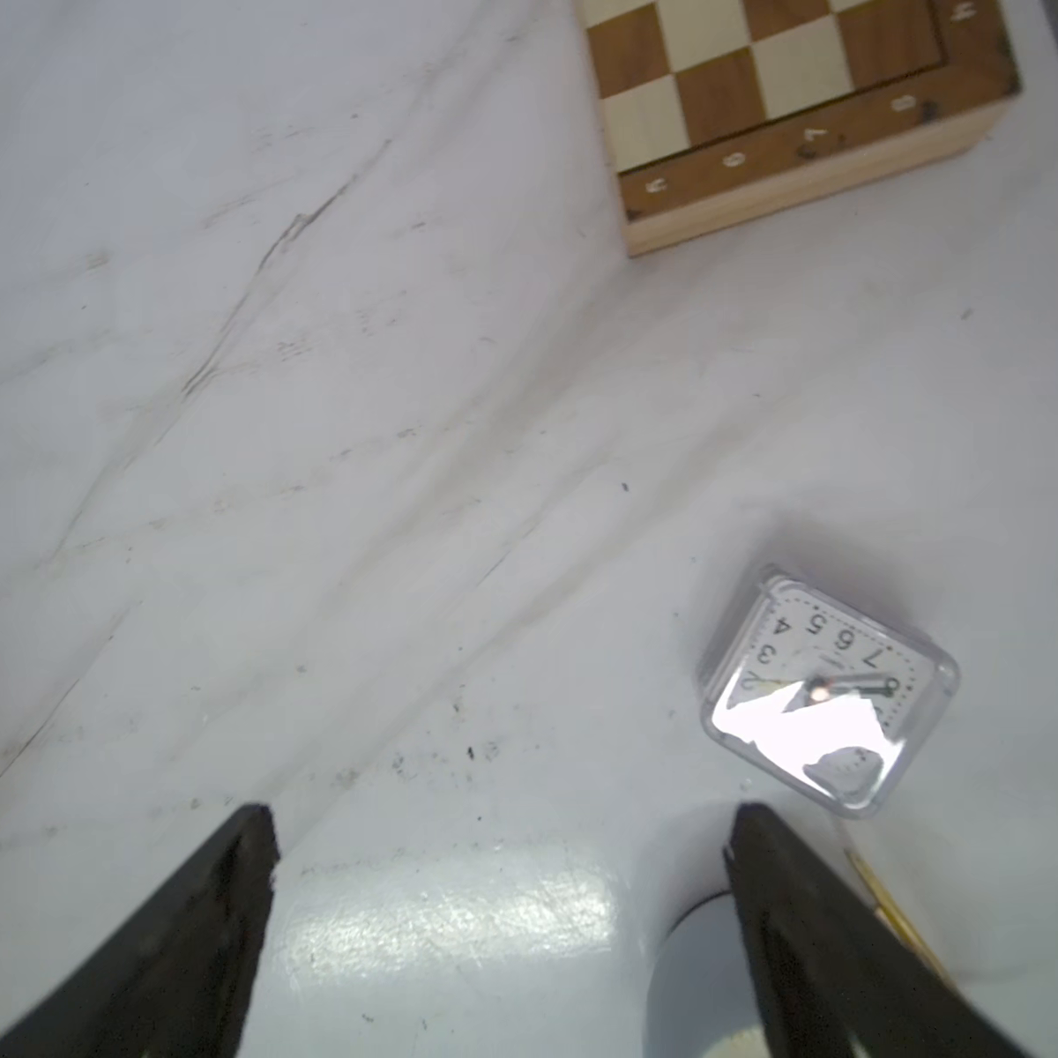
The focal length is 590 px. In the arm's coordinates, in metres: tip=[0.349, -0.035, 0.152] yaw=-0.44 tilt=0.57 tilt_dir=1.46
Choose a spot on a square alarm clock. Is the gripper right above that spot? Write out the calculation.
Square alarm clock: pixel (829, 689)
Going straight down, the gripper lands at: (577, 673)
Offset right in the picture ~ 0.082 m
Offset up in the picture ~ 0.004 m
Picture right, in the arm's axes = (cos(yaw), sin(yaw)) = (cos(-0.44), sin(-0.44)) = (0.905, -0.426)
Picture up, in the arm's axes = (-sin(yaw), cos(yaw)) = (0.426, 0.905)
Move = offset right * picture right + offset up * picture up = 0.082 * (0.905, -0.426) + 0.004 * (0.426, 0.905) = (0.076, -0.031) m
Target = tip + move = (0.349, -0.035) + (0.076, -0.031) = (0.425, -0.066) m
Length of the move = sqrt(0.076**2 + (-0.031)**2) = 0.082 m
Lined up (within 0.02 m)? 0.082 >= 0.02, so no
